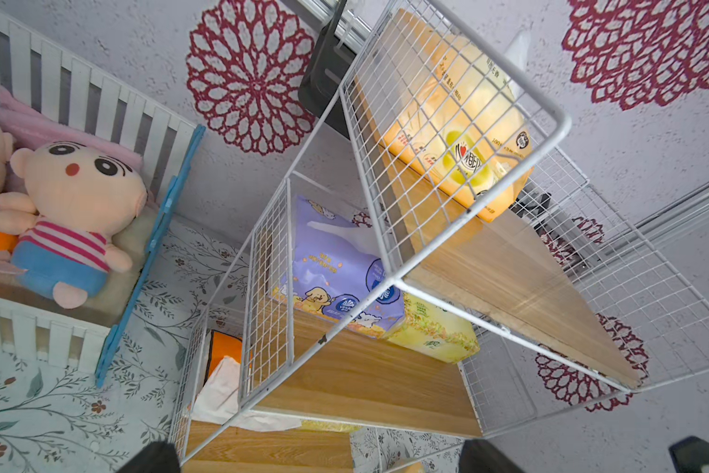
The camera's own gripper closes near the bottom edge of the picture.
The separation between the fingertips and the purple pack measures 207 mm.
